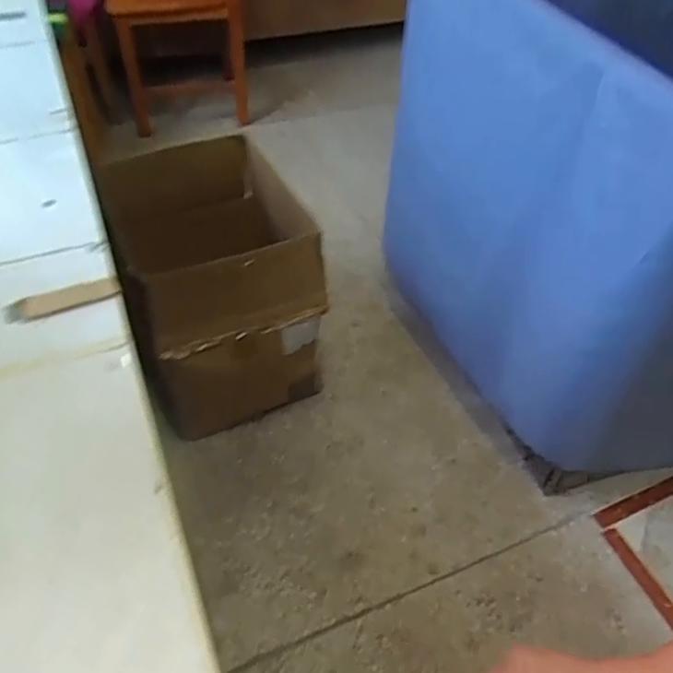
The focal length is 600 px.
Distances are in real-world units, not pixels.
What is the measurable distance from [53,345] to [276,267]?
0.631 metres

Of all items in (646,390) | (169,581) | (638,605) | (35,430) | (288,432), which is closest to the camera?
(169,581)

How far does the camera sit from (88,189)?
0.546 m

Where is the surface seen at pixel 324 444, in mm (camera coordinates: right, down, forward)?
(-26, 230, 1263)

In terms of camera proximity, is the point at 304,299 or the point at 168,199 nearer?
the point at 304,299

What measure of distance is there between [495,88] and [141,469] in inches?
32.45

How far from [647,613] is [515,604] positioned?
0.727 feet

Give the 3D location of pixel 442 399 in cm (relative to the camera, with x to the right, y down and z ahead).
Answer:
(24.3, 14.4, 135.9)

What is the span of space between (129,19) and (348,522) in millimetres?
1590

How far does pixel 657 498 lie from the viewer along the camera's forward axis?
119.8cm

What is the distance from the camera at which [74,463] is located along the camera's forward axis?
1.135 ft

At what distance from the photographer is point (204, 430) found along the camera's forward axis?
51.86 inches

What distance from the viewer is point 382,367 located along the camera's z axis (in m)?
1.417

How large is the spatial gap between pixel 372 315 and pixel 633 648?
2.831 ft

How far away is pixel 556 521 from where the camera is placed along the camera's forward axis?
115.6 cm

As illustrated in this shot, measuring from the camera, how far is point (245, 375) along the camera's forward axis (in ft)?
4.101

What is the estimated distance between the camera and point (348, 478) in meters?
1.210

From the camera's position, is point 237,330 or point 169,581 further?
point 237,330

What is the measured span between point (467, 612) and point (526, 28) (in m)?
0.947

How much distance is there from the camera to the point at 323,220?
5.536 ft

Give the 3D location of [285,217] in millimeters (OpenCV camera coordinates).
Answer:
(-97, -226, 1128)

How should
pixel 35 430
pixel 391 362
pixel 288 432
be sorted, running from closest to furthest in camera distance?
pixel 35 430 → pixel 288 432 → pixel 391 362

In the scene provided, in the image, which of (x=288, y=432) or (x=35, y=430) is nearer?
(x=35, y=430)
